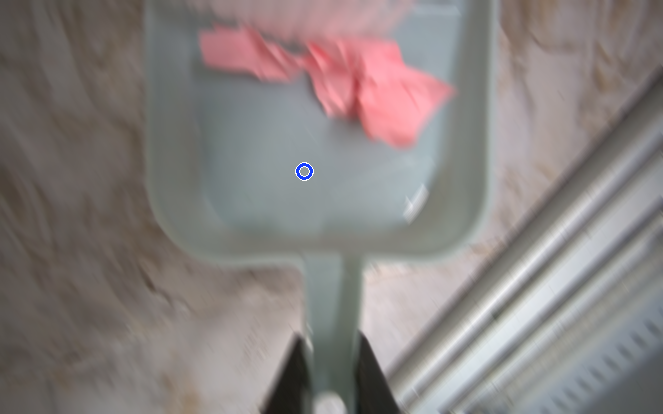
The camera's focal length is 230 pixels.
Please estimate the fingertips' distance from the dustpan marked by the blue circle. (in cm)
7.1 cm
